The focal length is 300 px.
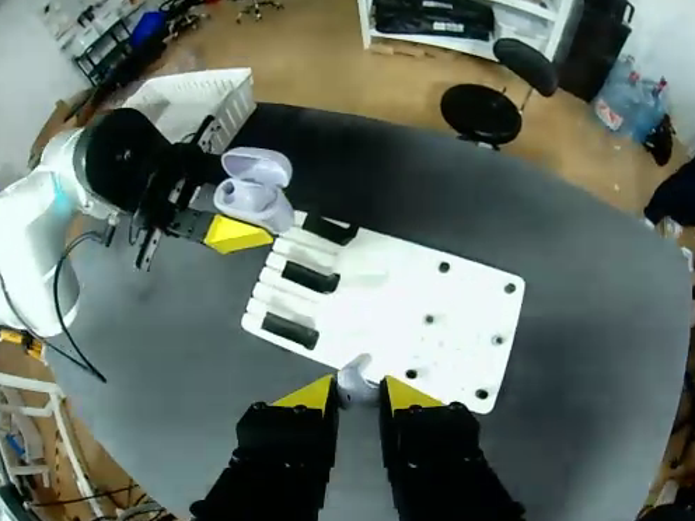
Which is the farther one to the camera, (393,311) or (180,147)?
(393,311)

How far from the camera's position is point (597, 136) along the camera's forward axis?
1213 mm

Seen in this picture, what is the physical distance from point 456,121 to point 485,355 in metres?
0.891

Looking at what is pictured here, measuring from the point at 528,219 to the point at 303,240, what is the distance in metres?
0.289

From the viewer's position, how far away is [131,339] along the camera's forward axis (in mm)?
352

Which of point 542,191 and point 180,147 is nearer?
point 180,147

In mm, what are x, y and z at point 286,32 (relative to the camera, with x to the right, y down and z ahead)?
(-545, -1901, 1900)

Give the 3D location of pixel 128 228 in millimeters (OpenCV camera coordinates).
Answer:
(-393, -60, 423)

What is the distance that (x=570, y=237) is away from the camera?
314 millimetres

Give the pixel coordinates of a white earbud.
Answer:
(353, 378)

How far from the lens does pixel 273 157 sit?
0.160 meters

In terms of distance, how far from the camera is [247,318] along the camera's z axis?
33.2cm

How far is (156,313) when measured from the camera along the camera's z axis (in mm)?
360

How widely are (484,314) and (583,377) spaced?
0.164 meters

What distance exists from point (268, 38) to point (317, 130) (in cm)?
232.2

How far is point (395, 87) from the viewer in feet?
4.836

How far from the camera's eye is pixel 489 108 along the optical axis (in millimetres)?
932

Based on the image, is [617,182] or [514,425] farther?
[617,182]
